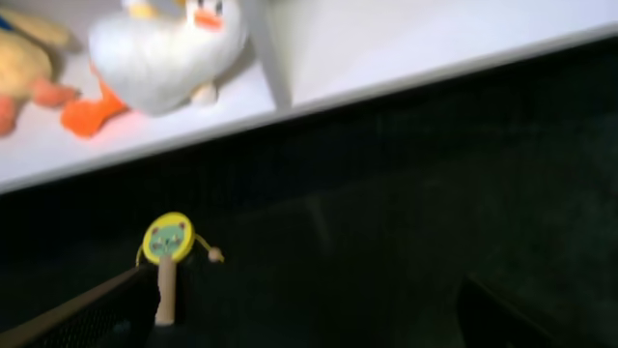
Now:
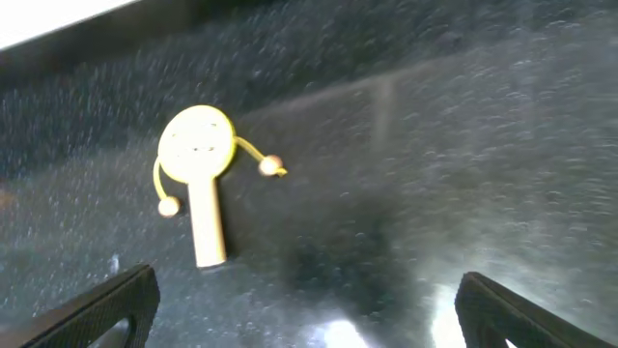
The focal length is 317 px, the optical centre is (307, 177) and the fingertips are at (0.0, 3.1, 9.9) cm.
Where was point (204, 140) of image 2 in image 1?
[173, 235]
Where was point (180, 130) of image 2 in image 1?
[159, 227]
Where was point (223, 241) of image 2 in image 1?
[174, 307]
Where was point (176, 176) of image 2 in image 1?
[151, 259]
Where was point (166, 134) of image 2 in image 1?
[149, 230]
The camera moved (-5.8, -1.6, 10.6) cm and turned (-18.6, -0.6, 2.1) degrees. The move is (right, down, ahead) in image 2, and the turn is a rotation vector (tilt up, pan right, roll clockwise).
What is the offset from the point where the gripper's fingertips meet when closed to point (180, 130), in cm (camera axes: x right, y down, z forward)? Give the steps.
Same point in image 1: (159, 227)
Lens distortion: small, but the parallax is too slight for a reliable depth
Depth by eye ~ 20.5 cm
Right of the camera = (x - centre x) * depth / focal length = (180 - 307) * 20.5 / 317 = -8.2 cm
Down from the camera = (y - centre y) * depth / focal length = (130 - 177) * 20.5 / 317 = -3.0 cm
Offset = (right, down, depth) - fingertips = (-8.2, -3.0, 20.5) - (0.0, 3.1, 9.9) = (-8.2, -6.1, 10.6) cm
Between the fingers? no
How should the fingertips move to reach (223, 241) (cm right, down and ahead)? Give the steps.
Same point in image 1: (174, 307)
Lens distortion: small
Without the rotation = (174, 307) rotated by (18.6, 0.6, -2.1) degrees = (190, 201)
Shift in y = 201 - 241 = -40 px
Pixels from centre = 201 - 177 = 24 px
Depth = (focal length * move down - pixels from centre * move ahead) / shift = (317 * (-1.6) - 24 * 10.6) / (-40) = (-507.2 - 254.4) / (-40) = -761.6 / (-40) = 19.0 cm
Right of the camera = (x - centre x) * depth / focal length = (223 - 307) * 19.0 / 317 = -5.0 cm
Down from the camera = (y - centre y) * depth / focal length = (241 - 177) * 19.0 / 317 = 3.8 cm
Offset = (right, down, depth) - fingertips = (-5.0, 3.8, 19.0) - (0.0, 3.1, 9.9) = (-5.0, 0.7, 9.1) cm
Between the fingers? no
